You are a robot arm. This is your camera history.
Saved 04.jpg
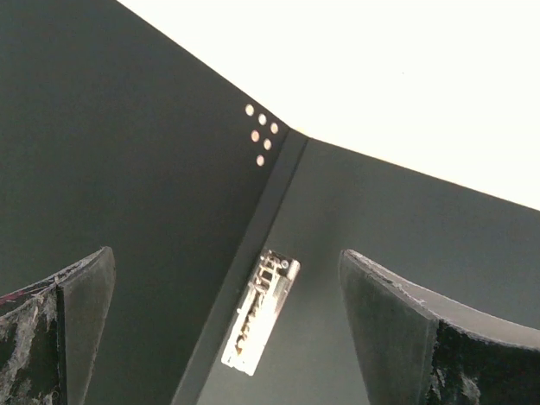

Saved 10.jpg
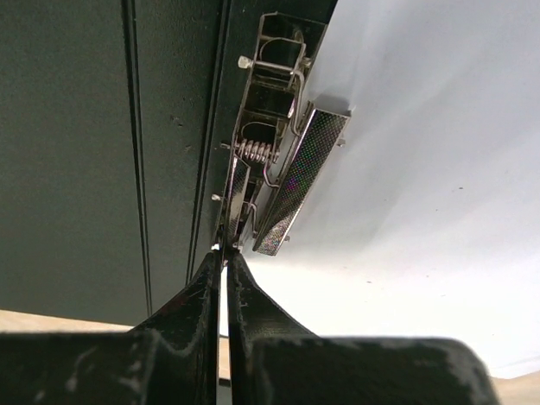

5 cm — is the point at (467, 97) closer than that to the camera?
Nope

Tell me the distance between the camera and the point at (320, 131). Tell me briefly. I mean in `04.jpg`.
It's about 34.8 cm away.

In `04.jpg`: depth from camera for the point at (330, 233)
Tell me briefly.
It's about 32.7 cm away.

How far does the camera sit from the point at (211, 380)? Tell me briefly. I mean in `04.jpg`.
The point at (211, 380) sits about 33.3 cm away.

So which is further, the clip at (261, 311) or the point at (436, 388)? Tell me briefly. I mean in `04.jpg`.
The clip at (261, 311) lies farther out.

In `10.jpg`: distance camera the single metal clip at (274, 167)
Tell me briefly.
The single metal clip at (274, 167) sits about 11.0 cm away.

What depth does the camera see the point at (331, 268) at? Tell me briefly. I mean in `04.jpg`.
Its depth is about 32.1 cm.

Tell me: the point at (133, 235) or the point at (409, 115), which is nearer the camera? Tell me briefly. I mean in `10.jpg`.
The nearer one is the point at (409, 115).

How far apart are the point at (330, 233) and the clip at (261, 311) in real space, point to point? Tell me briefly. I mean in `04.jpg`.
It comes to 9.2 cm.

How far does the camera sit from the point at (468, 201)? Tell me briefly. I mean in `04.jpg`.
30.1 cm from the camera.

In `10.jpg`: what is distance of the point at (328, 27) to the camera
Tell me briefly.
Approximately 7.8 cm.

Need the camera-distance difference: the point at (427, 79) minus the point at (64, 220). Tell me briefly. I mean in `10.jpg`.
Depth difference is -5.2 cm.

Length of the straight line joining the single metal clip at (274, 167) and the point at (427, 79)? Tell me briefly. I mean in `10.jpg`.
approx 4.5 cm

